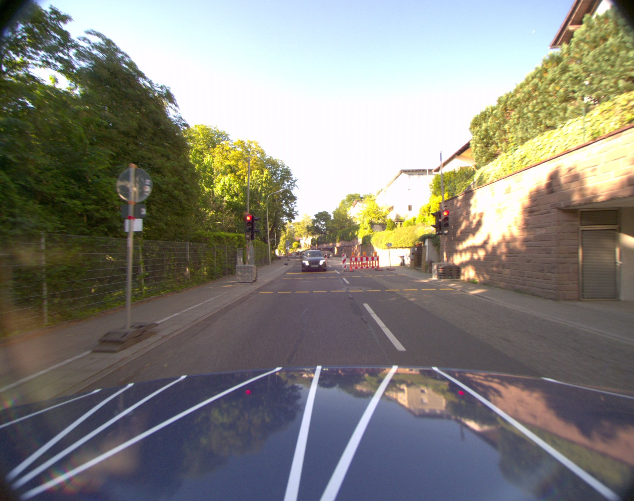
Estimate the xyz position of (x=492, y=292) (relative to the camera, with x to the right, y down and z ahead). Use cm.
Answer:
(615, 147, 778)

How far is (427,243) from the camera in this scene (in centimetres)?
1358

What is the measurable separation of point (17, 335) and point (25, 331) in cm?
16

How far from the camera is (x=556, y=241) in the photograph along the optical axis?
592 cm

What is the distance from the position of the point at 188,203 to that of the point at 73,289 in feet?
14.6

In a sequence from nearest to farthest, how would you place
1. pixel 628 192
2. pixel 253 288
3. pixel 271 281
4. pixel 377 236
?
pixel 628 192
pixel 253 288
pixel 271 281
pixel 377 236

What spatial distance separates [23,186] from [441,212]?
12.9 meters

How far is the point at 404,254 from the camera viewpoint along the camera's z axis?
767 inches

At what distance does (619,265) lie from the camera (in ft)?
19.0

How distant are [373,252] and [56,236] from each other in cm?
2714

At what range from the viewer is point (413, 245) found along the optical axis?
1683 centimetres

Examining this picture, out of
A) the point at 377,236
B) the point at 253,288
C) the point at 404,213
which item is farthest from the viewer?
the point at 404,213

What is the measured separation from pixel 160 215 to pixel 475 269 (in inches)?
484

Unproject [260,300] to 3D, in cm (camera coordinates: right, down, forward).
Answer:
(-195, 175, 782)

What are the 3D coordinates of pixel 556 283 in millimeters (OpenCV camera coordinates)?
(6394, 892, 5931)

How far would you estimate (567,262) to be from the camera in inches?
234

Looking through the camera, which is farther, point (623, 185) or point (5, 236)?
point (623, 185)

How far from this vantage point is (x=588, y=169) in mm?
5188

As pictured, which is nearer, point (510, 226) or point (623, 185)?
point (623, 185)

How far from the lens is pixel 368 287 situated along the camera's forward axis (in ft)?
32.1

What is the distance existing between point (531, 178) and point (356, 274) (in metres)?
9.83

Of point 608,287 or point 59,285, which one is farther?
point 608,287

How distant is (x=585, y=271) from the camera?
5907 millimetres
